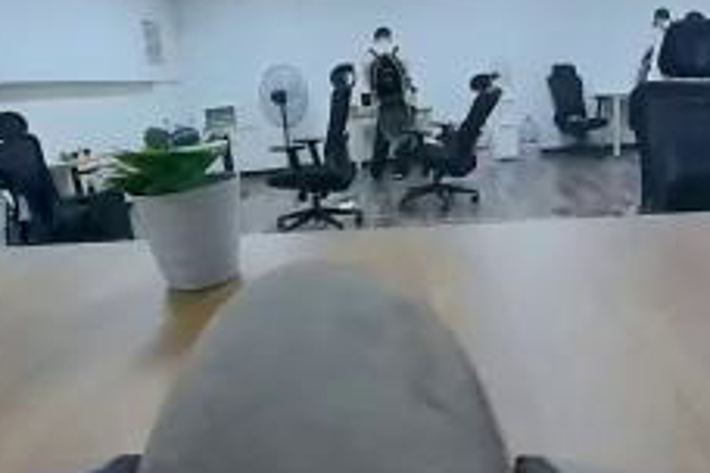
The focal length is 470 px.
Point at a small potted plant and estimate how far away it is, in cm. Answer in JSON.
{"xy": [185, 210], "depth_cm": 39.0}
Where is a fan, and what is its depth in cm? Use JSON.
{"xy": [281, 94], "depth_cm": 538.4}
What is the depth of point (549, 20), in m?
5.043
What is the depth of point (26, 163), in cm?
240.5
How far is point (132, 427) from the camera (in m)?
0.246
